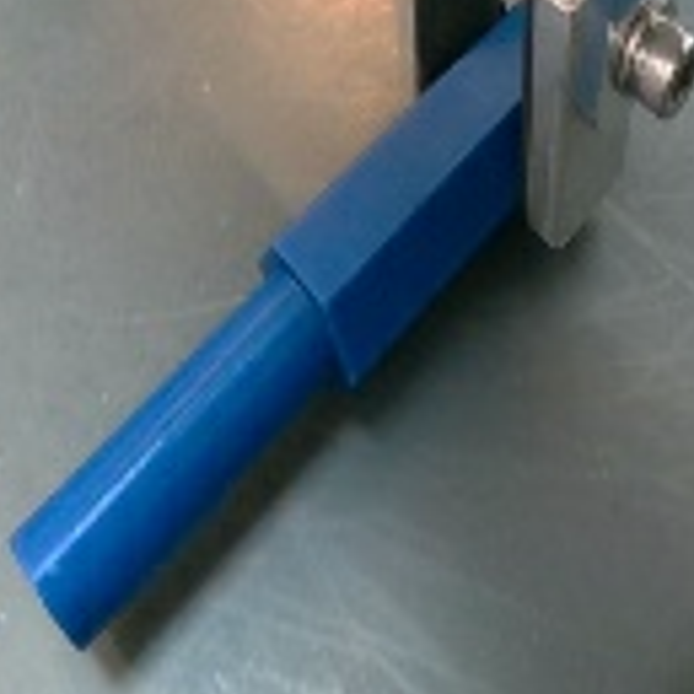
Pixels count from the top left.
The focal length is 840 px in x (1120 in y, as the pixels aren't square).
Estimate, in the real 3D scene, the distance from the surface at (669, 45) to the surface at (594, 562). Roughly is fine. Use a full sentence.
A string stretched from the surface at (669, 45) to the surface at (594, 562) would measure 6 centimetres.
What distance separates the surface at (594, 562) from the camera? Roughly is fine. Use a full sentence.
Along the camera's viewing axis, the surface at (594, 562) is 12 centimetres out.
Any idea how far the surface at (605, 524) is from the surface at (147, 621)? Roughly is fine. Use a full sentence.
Between the surface at (605, 524) and the surface at (147, 621), the distance is 7 centimetres.
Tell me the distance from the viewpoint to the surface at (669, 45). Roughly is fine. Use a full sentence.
The camera is separated from the surface at (669, 45) by 12 centimetres.
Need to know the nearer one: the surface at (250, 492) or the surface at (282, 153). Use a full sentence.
In this photo, of the surface at (250, 492) and the surface at (282, 153), the one closer to the camera is the surface at (250, 492).
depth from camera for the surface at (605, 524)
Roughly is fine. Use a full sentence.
Looking through the camera, the surface at (605, 524) is about 13 centimetres away.
